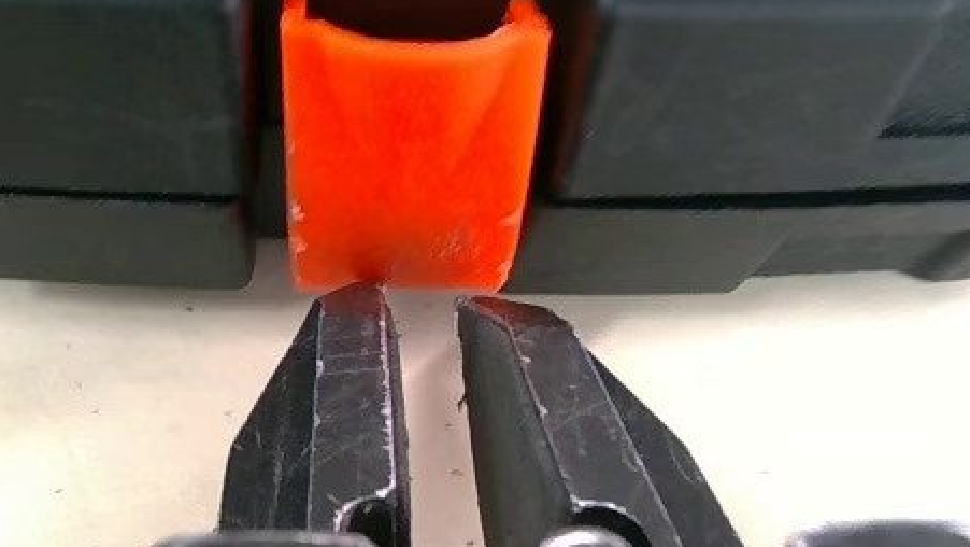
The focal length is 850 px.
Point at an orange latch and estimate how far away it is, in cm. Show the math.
Position in the image: (407, 134)
Endpoints: (287, 139), (535, 142)
Size in pixels = sqrt((535 - 287)^2 + (142 - 139)^2) = 248 px
Real size ≈ 2.4 cm
Depth = focal length * real size / size in pixels = 850 * 2.4 / 248 = 8.2 cm
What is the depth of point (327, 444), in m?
0.068
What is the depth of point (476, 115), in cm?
8.0
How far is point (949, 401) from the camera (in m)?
0.119
